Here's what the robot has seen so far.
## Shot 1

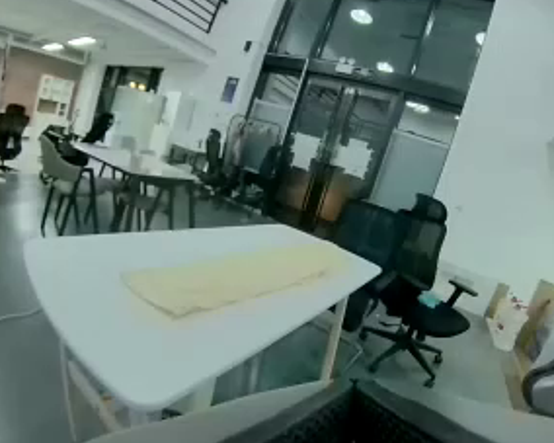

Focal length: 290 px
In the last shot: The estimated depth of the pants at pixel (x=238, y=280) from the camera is 0.82 m.
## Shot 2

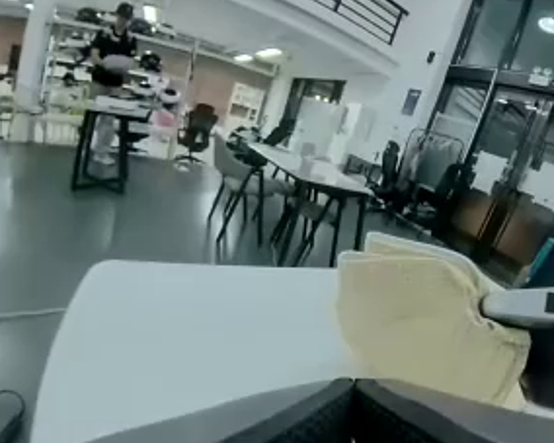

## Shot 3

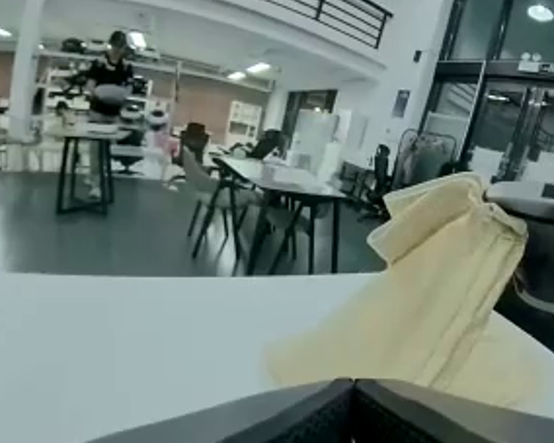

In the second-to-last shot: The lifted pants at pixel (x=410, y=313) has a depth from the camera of 0.25 m.
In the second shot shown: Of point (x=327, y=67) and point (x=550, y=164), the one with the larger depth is point (x=327, y=67).
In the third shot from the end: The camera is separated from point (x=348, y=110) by 4.38 m.
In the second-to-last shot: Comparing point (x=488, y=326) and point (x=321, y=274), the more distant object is point (x=321, y=274).
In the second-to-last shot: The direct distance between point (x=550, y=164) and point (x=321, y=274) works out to 3.87 m.
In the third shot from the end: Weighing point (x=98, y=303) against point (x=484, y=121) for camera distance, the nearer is point (x=98, y=303).
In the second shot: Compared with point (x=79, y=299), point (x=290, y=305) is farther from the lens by 0.12 m.
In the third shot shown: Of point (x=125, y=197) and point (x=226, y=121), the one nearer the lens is point (x=125, y=197).
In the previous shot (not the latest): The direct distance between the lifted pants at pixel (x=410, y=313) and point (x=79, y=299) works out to 0.46 m.
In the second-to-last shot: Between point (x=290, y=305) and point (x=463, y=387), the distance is 0.36 m.
